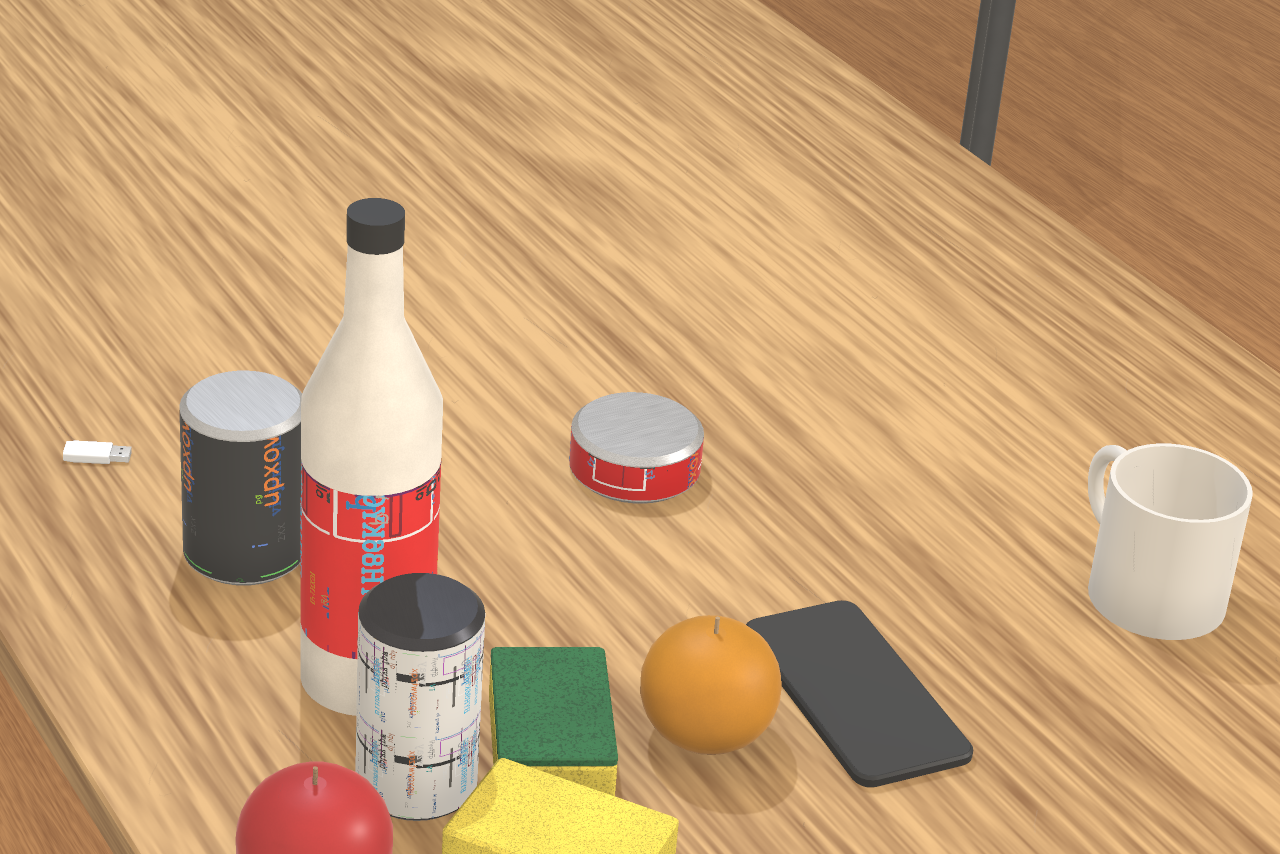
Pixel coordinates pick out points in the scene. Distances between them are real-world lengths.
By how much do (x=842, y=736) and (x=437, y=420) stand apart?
0.295 m

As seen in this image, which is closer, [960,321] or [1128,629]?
[1128,629]

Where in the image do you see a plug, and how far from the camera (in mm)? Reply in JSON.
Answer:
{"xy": [95, 452], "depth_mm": 1739}

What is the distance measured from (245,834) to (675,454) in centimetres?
45.6

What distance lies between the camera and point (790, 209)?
6.868 feet

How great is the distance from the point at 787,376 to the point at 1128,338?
0.852 feet

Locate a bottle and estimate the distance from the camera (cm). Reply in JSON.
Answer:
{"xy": [365, 457], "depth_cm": 145.5}

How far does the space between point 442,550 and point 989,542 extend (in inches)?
13.56

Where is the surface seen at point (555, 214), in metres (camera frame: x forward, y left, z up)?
(2.061, 0.063, 0.159)

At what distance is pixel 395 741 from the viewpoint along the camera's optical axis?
144.5 centimetres

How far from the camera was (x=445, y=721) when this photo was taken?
144.1 centimetres

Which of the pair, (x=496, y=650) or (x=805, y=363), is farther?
(x=805, y=363)

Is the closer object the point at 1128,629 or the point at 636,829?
the point at 636,829

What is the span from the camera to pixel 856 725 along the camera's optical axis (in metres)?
1.559

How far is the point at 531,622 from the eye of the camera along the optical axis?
64.30 inches

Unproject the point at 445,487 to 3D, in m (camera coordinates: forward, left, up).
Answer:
(1.746, 0.123, -0.038)

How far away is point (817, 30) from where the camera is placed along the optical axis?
402.2 cm

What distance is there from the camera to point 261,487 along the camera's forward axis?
1605 mm

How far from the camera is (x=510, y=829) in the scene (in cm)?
141.6
